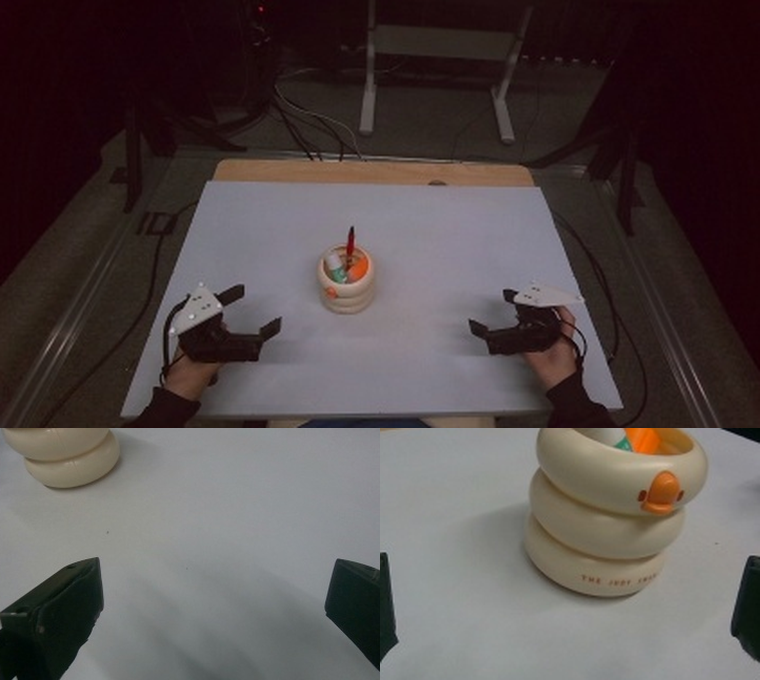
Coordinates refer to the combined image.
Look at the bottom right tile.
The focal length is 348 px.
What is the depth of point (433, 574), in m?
0.23
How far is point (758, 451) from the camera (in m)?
0.52
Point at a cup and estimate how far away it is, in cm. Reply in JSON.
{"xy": [605, 522], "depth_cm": 19.2}
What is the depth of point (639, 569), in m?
0.22
